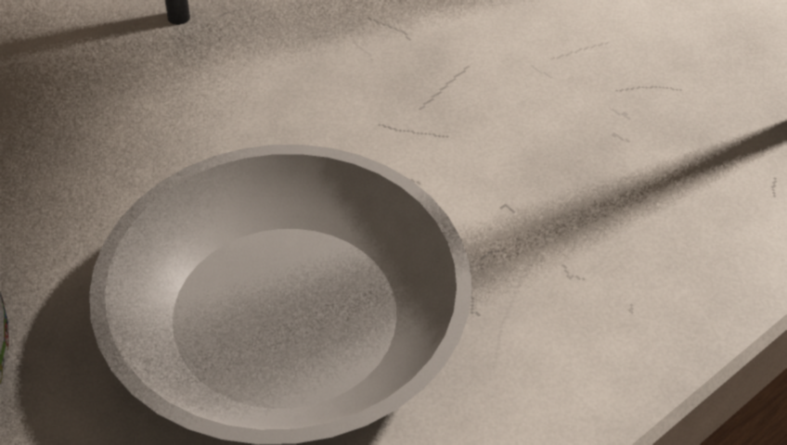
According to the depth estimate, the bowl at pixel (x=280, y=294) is 23.9 cm from the camera.
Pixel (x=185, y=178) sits 24.4 cm from the camera.
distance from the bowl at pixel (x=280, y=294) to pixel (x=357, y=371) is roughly 2.5 cm
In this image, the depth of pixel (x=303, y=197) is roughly 25.2 cm.
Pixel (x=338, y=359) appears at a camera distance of 22.9 cm.
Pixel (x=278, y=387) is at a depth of 22.4 cm.
